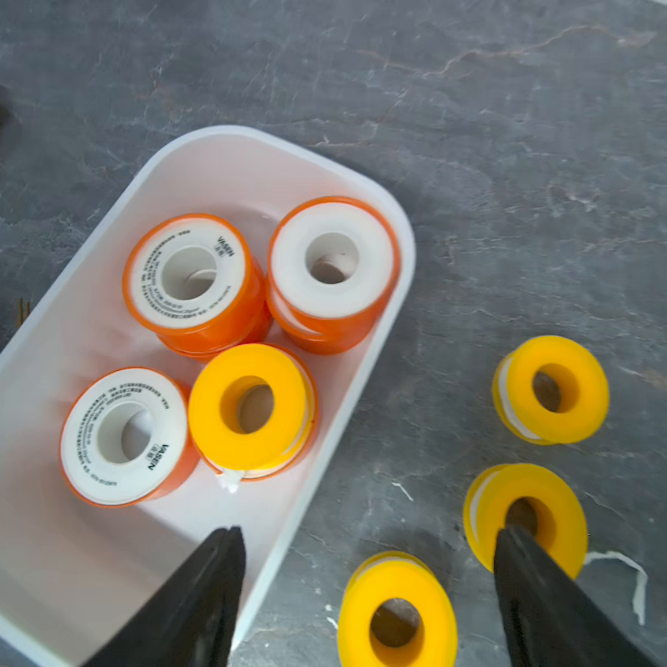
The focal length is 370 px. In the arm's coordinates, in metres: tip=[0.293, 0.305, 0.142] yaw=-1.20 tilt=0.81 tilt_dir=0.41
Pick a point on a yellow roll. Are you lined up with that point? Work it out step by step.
Yellow roll: pixel (392, 575)
Where the gripper would land, going straight down: (378, 506)
Gap right in the image ≈ 0.008 m
Gap up in the image ≈ -0.028 m
Image right, in the arm's axes = (cos(yaw), sin(yaw)) = (cos(-1.20), sin(-1.20)) = (0.362, -0.932)
Image up, in the arm's axes = (-sin(yaw), cos(yaw)) = (0.932, 0.362)
Move = gap right * image right + gap up * image up = 0.008 * (0.362, -0.932) + (-0.028) * (0.932, 0.362) = (-0.023, -0.018) m
Target = tip + move = (0.293, 0.305) + (-0.023, -0.018) = (0.270, 0.287) m
Length of the move = sqrt((-0.023)^2 + (-0.018)^2) = 0.029 m
Lined up (within 0.02 m)? 0.029 >= 0.02, so no
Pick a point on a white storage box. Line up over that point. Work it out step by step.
White storage box: pixel (47, 563)
Where the gripper would land, going straight down: (378, 506)
Gap right in the image ≈ -0.164 m
Gap up in the image ≈ -0.024 m
Image right, in the arm's axes = (cos(yaw), sin(yaw)) = (cos(-1.20), sin(-1.20)) = (0.362, -0.932)
Image up, in the arm's axes = (-sin(yaw), cos(yaw)) = (0.932, 0.362)
Move = gap right * image right + gap up * image up = -0.164 * (0.362, -0.932) + (-0.024) * (0.932, 0.362) = (-0.082, 0.144) m
Target = tip + move = (0.293, 0.305) + (-0.082, 0.144) = (0.211, 0.449) m
Length of the move = sqrt((-0.082)^2 + 0.144^2) = 0.166 m
Lined up to begin with (within 0.02 m)? 0.166 >= 0.02, so no
